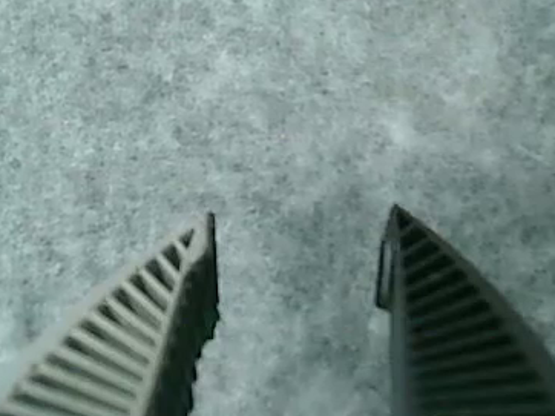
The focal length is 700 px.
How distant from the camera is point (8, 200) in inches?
5.66

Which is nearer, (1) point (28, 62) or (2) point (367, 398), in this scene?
(2) point (367, 398)

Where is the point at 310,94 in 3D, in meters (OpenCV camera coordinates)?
(0.006, -0.022, 0.135)

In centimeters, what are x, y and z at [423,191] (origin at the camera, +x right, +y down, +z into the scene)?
(2.7, -0.3, 13.0)

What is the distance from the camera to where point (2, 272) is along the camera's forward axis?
14.2cm

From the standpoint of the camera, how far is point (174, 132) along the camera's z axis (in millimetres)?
139

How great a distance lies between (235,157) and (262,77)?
0.017 m

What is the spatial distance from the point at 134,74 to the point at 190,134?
1.8cm

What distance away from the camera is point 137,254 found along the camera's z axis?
0.446ft

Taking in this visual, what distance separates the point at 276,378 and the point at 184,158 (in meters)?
0.045

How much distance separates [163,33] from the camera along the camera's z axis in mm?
142

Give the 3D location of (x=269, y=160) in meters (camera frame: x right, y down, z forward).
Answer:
(-0.002, -0.009, 0.135)

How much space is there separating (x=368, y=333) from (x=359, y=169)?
0.099ft

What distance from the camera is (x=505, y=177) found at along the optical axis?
5.07 inches

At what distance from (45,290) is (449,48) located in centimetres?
9.2

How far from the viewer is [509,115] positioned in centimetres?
13.0

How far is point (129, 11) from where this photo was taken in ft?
0.473

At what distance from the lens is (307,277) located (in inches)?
5.17
